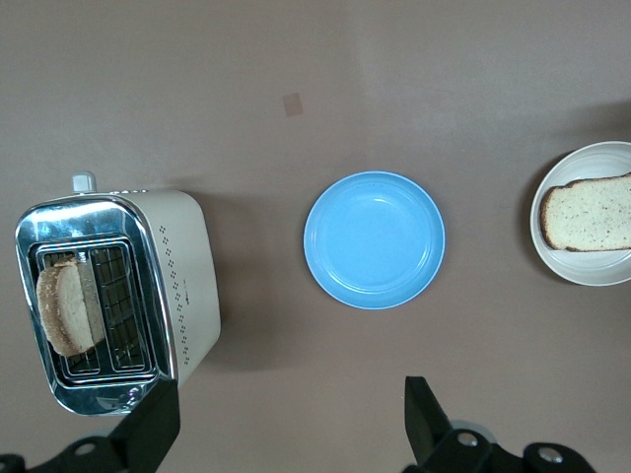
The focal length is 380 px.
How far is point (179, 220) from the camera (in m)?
0.476
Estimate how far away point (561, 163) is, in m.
0.514
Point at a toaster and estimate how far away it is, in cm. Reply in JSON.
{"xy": [141, 241], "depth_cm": 39.6}
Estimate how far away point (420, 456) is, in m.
0.125
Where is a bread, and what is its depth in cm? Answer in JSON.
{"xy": [586, 212], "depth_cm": 52.3}
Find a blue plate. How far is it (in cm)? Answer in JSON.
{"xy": [376, 229], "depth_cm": 55.4}
